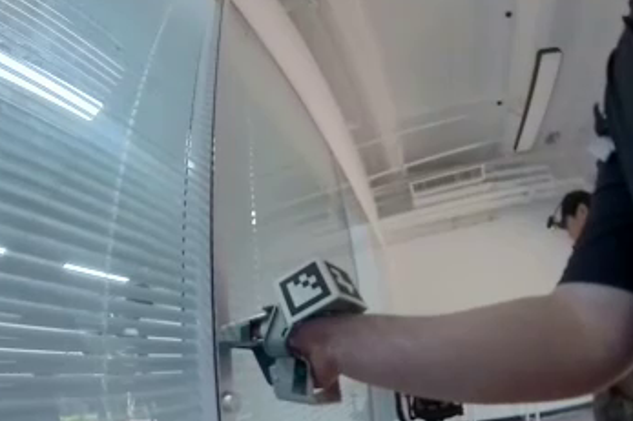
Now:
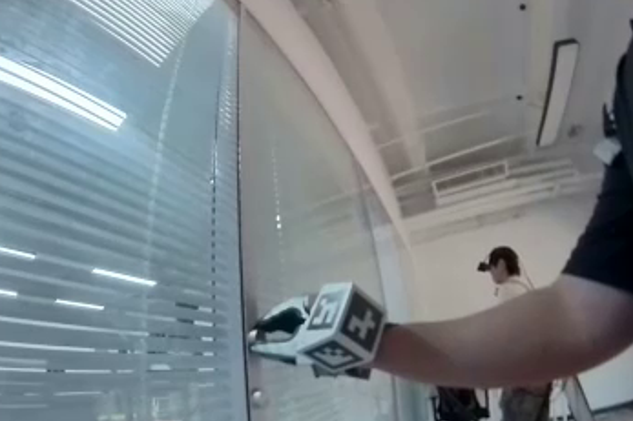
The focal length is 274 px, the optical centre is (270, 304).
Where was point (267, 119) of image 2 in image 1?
[246, 113]
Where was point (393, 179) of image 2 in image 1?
[371, 179]
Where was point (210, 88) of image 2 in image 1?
[189, 79]
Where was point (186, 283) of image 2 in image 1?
[156, 280]
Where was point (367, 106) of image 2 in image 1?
[348, 105]
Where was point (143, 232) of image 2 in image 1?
[112, 227]
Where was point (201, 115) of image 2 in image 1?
[178, 107]
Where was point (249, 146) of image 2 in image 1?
[226, 140]
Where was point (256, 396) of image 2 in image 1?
[226, 400]
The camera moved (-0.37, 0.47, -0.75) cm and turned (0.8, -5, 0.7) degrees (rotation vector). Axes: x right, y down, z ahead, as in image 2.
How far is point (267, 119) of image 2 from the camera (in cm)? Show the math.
Match in image 1: (246, 113)
Lens distortion: too large to triangulate
Estimated depth ≈ 68.6 cm
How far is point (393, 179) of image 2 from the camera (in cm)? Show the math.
Match in image 1: (371, 179)
Lens distortion: too large to triangulate
Estimated depth ≈ 284.3 cm
